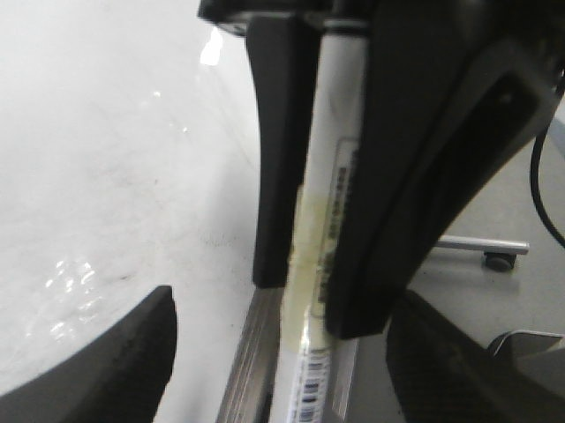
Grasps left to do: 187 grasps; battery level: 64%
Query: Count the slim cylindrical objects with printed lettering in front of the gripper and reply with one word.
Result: One
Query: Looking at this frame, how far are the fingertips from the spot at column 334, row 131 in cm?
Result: Approximately 5.1cm.
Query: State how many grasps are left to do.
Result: 187 grasps
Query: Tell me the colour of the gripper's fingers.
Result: The gripper's fingers are black.
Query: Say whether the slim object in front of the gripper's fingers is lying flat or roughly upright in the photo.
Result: It is roughly upright in the photo, with a slight tilt.
